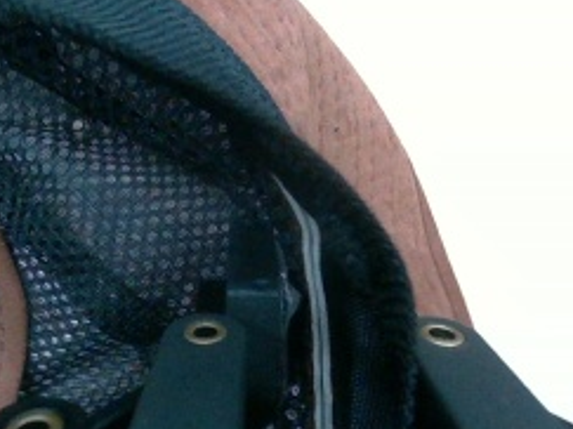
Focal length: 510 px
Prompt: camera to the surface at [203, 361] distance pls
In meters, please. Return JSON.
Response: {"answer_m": 0.068}

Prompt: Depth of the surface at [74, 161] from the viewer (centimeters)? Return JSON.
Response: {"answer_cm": 12.1}

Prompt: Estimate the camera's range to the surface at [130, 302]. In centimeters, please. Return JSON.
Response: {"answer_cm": 11.6}

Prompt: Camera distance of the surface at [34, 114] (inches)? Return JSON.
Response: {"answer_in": 4.8}

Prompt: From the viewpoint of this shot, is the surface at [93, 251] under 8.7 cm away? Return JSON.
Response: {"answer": false}

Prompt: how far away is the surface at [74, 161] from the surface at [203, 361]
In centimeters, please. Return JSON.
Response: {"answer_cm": 7.5}

